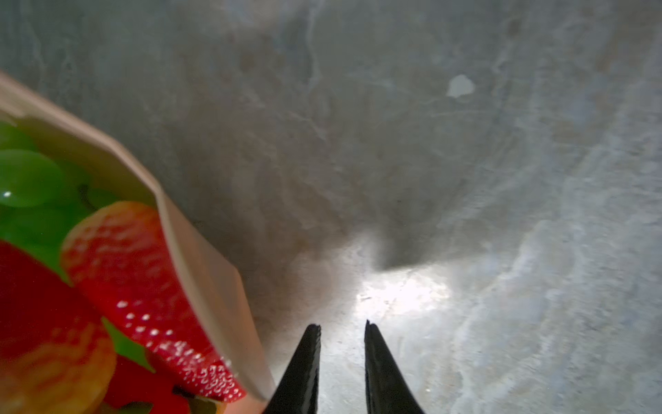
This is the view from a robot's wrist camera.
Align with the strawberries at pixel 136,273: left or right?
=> left
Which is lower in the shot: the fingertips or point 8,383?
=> point 8,383
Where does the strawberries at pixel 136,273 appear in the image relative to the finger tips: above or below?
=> above
